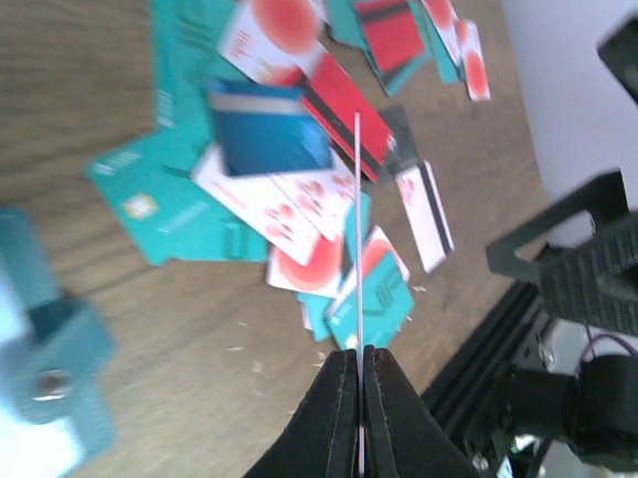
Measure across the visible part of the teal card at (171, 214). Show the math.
True span ≈ 4.2 cm
Endpoints: (136, 242), (203, 191)
Apparent span = √((203 - 136)² + (242 - 191)²) = 84 px
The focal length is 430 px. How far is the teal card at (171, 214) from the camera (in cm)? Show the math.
Depth = focal length × true span / apparent span = 430 × 4.2 / 84 = 21.5 cm
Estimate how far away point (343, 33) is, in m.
0.318
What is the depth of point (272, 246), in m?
0.251
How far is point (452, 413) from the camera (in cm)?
37.1
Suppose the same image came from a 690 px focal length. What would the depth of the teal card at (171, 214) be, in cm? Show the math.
Depth = focal length × true span / apparent span = 690 × 4.2 / 84 = 34.5 cm
